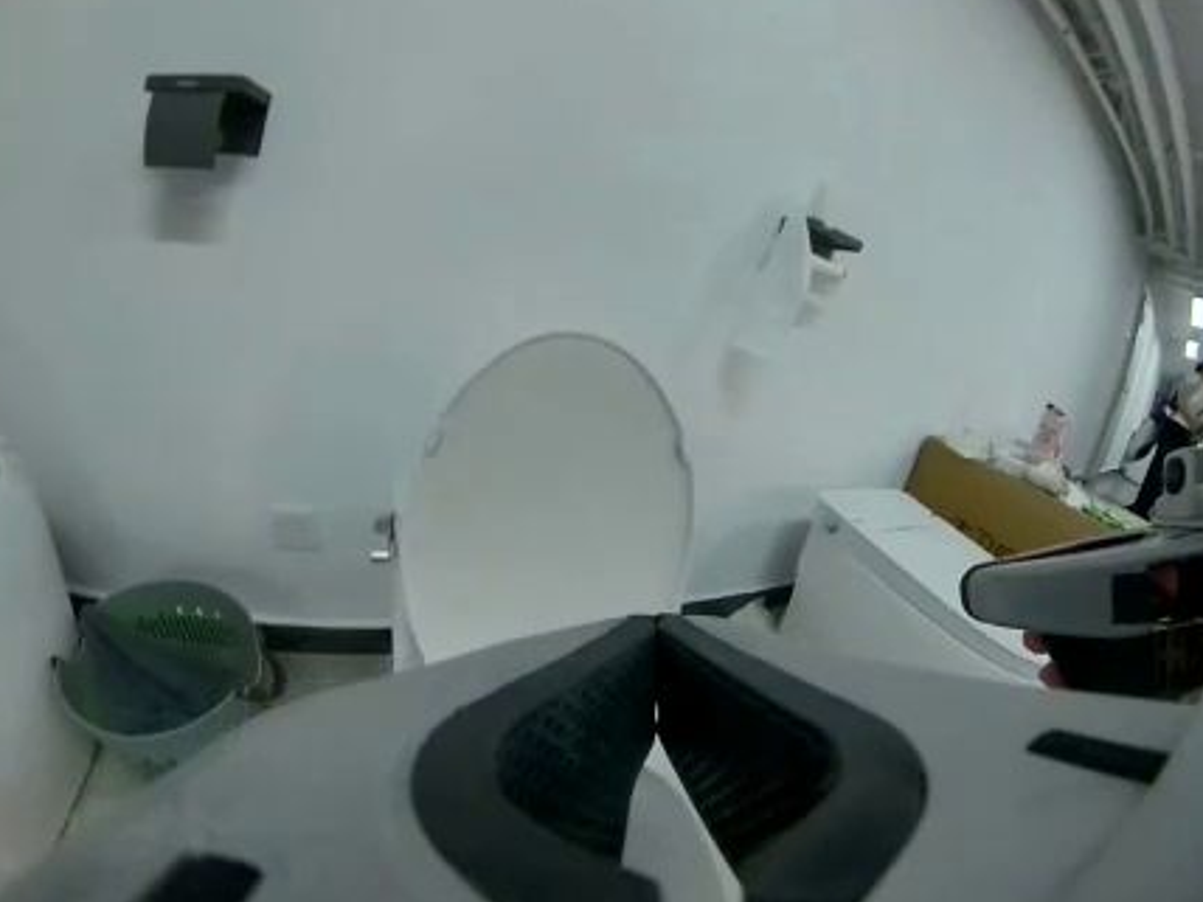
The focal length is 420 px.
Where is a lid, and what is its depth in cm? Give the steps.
Location: (546, 510)
Opposite edges: (400, 517), (683, 457)
Size in the image = sqrt((683 - 400)^2 + (517 - 457)^2) = 289 px
True size ≈ 33.7 cm
Depth = focal length * true size / size in the image = 420 * 33.7 / 289 = 49.0 cm
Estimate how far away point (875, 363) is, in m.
1.119
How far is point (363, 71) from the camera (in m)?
0.477
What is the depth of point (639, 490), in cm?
52.3
